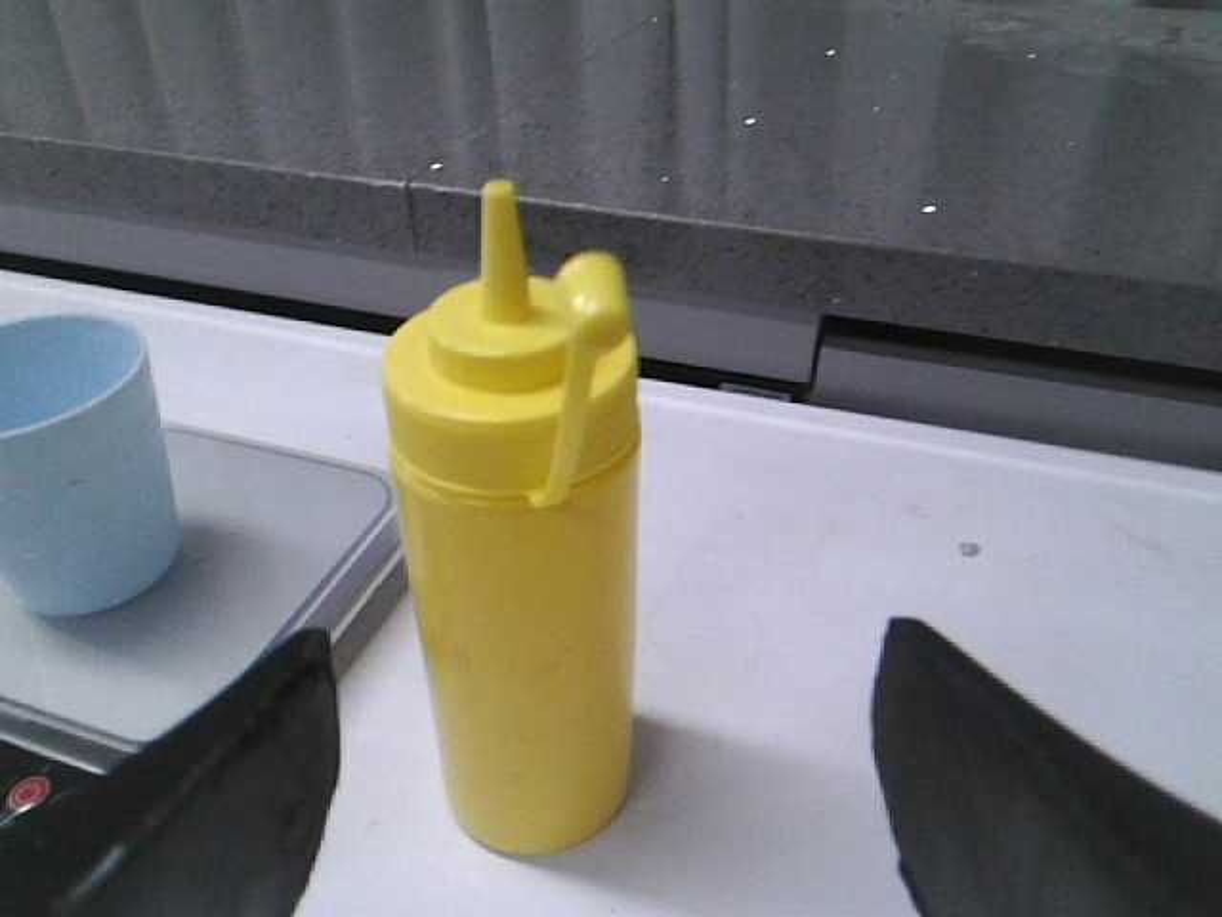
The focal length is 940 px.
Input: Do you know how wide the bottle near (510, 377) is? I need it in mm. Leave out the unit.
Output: 57
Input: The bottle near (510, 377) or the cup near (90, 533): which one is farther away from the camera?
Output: cup
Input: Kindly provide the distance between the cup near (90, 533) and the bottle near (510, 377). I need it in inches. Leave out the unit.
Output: 7.1
